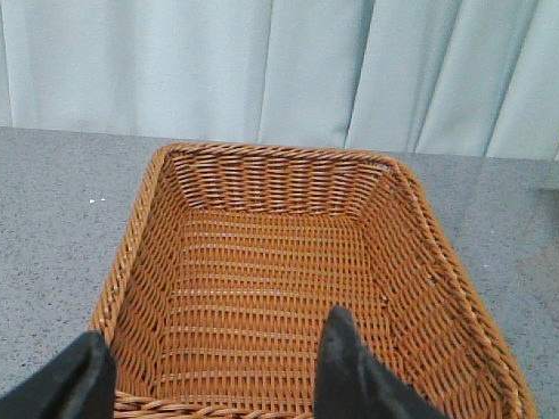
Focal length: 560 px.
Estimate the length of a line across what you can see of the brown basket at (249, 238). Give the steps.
Actual span: about 24.4 cm
Edge pixels: (100, 296), (483, 306)
Apparent span = sqrt((483 - 100)^2 + (306 - 296)^2) = 383 px
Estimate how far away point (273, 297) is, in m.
0.443
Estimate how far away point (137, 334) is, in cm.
36.0
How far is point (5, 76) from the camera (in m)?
0.680
